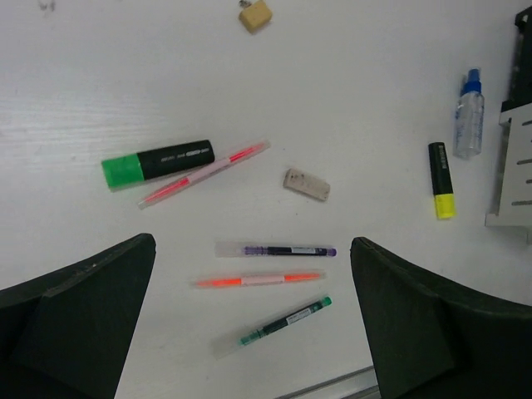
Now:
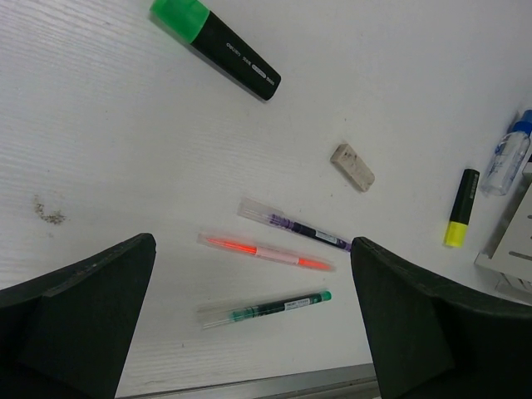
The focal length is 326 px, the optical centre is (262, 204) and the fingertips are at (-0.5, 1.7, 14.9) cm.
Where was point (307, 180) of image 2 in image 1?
[267, 209]
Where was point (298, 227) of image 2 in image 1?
[273, 250]
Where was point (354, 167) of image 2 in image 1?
[305, 184]
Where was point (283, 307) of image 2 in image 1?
[285, 322]
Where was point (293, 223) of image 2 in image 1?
[266, 248]
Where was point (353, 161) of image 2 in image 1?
[302, 180]
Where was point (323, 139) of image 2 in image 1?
[270, 172]
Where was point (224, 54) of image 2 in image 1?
[165, 166]
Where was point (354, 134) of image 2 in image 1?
[297, 157]
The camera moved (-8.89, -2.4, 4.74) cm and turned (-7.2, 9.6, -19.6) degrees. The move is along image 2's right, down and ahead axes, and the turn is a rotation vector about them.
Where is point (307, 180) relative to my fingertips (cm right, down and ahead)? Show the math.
Match in image 1: (267, 209)
Lens distortion: small
Without the rotation = (267, 209) rotated by (7.2, -9.6, 19.6) degrees = (218, 160)
Shift in x = 218 − 307 = -89 px
Pixels from centre = 218 − 262 = -44 px
Depth = (focal length × move right − pixels from centre × move ahead) / shift = (326 × (-8.89) − (-44) × 4.74) / (-89) = (-2898.14 − (-208.56)) / (-89) = -2689.58 / (-89) = 30.2 cm
Right of the camera = (x − centre x) × depth / focal length = (307 − 262) × 30.2 / 326 = 4.2 cm
Down from the camera = (y − centre y) × depth / focal length = (180 − 204) × 30.2 / 326 = -2.2 cm
From the fingertips = (right, down, depth) − fingertips = (4.2, -2.2, 30.2) − (-0.5, 1.7, 14.9) = (4.7, -3.9, 15.3) cm
Between the fingers? no
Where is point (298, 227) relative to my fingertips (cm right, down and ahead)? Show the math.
Match in image 1: (273, 250)
Lens distortion: small
Without the rotation = (273, 250) rotated by (7.2, -9.6, 19.6) degrees = (210, 201)
Shift in x = 210 − 298 = -88 px
Pixels from centre = 210 − 262 = -52 px
Depth = (focal length × move right − pixels from centre × move ahead) / shift = (326 × (-8.89) − (-52) × 4.74) / (-88) = (-2898.14 − (-246.48)) / (-88) = -2651.66 / (-88) = 30.1 cm
Right of the camera = (x − centre x) × depth / focal length = (298 − 262) × 30.1 / 326 = 3.3 cm
Down from the camera = (y − centre y) × depth / focal length = (227 − 204) × 30.1 / 326 = 2.1 cm
From the fingertips = (right, down, depth) − fingertips = (3.3, 2.1, 30.1) − (-0.5, 1.7, 14.9) = (3.8, 0.4, 15.2) cm
Between the fingers? no
